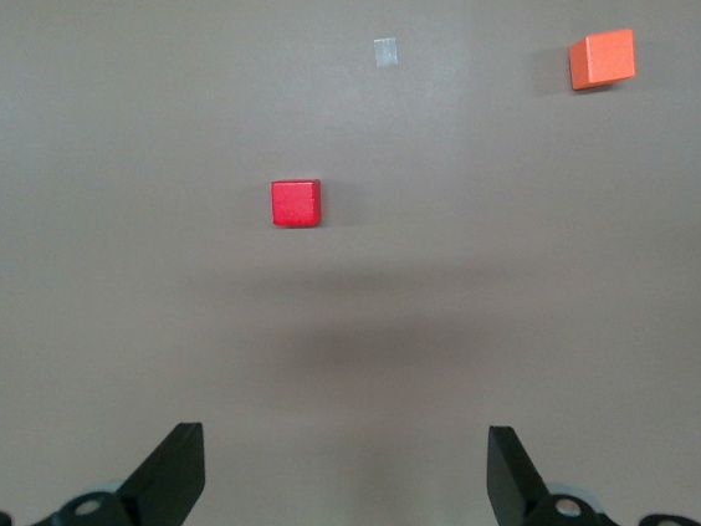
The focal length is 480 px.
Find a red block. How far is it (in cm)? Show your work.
Location: (296, 202)
Edge pixels: (271, 203), (321, 203)
Span in the image = 321 - 271 = 50 px
Actual span ≈ 5.5 cm
Distance = focal length × actual span / span in the image = 480 × 5.5 / 50 = 52.8 cm
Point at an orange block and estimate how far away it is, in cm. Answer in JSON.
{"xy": [600, 60], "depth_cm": 50.8}
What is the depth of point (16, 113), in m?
0.56
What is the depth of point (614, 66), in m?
0.51
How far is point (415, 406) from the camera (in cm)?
63.2
